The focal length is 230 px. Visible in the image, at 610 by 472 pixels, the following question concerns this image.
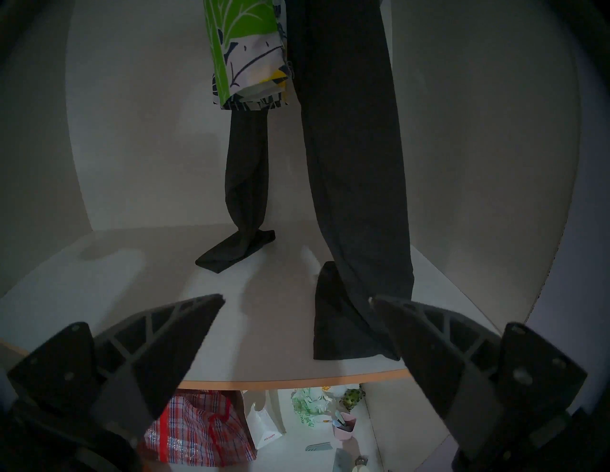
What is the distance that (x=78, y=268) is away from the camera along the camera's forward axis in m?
0.460

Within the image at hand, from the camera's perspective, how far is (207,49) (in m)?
0.517

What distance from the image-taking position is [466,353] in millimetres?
58

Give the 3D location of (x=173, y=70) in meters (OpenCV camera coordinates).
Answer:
(-0.334, -0.423, 0.532)

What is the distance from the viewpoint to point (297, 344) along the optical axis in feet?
0.945

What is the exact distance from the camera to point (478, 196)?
323 millimetres

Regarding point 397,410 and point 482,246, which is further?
point 397,410

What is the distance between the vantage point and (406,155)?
0.545m

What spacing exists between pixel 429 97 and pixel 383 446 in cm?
98.4

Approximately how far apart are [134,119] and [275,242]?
527mm

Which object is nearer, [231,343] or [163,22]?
[231,343]

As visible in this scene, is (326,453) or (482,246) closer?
(482,246)

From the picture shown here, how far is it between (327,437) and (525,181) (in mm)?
986

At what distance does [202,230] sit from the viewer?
2.184ft

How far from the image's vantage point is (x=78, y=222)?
24.55 inches

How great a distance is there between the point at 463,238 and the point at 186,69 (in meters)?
0.735

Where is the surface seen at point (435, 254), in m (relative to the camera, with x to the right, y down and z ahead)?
(0.270, 0.045, 0.448)
